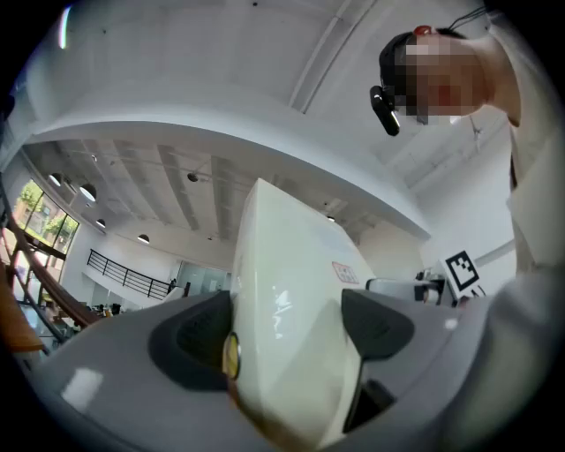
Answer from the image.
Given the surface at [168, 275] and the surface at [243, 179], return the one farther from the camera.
It would be the surface at [168, 275].
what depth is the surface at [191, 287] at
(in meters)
About 5.53 m from the camera.
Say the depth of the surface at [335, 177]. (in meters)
0.98 m or so.
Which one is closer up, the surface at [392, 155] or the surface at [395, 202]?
It looks like the surface at [395, 202] is nearer.
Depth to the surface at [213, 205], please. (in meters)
3.47 m, roughly.
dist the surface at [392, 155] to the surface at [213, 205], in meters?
Just about 4.26 m.
